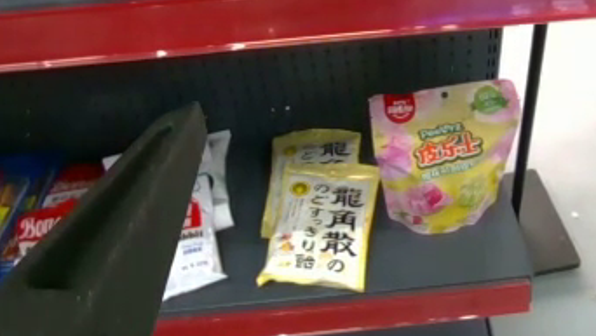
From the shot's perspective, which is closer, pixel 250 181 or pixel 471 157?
pixel 471 157

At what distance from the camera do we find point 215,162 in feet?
2.73

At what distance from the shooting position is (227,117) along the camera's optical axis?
882mm

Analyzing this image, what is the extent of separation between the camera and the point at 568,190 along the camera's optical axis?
142.5cm

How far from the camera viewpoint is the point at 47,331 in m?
0.08

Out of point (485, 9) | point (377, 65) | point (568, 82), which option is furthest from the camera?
point (568, 82)

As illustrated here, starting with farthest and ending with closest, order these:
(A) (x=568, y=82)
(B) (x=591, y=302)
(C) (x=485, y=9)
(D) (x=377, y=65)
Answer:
(A) (x=568, y=82) → (B) (x=591, y=302) → (D) (x=377, y=65) → (C) (x=485, y=9)

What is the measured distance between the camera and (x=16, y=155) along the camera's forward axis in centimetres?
92.9

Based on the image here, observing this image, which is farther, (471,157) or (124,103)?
(124,103)

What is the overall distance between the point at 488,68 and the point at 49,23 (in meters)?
0.59

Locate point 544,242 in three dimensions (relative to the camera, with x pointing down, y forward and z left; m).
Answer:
(0.180, 1.311, -0.588)

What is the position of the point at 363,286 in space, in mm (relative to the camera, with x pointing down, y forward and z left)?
(143, 700, -82)

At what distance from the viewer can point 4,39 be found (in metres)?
0.42

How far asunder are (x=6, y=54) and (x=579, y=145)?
1.47 metres

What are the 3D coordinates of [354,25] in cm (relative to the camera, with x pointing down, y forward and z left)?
(-9.9, 39.5, -4.1)

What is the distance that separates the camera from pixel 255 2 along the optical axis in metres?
0.39

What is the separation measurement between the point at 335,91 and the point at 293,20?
44.9 cm

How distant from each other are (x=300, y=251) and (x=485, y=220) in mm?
246

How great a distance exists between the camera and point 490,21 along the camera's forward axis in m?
0.39

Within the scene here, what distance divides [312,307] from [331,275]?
0.145ft

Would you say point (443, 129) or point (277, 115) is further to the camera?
point (277, 115)

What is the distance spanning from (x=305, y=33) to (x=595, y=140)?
1.39 metres

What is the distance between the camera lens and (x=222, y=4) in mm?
395
